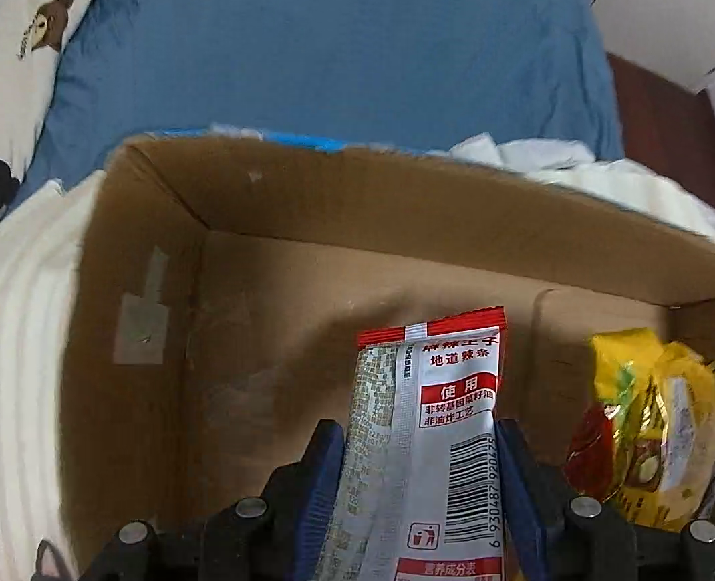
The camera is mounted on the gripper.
From the lens, pixel (426,563) is about three inches away.
The depth of pixel (295,1) is twenty-seven inches.
The estimated depth of pixel (218,122) from the camera is twenty-four inches.
Along the camera's viewing axis, pixel (156,505) is seven inches out.
In the real scene, pixel (156,505) and pixel (673,308) are separated by fourteen inches, point to point.
As the crow flies, pixel (295,1) to pixel (426,563) is thirty-six inches.
In camera coordinates, pixel (439,368) has a depth of five inches.
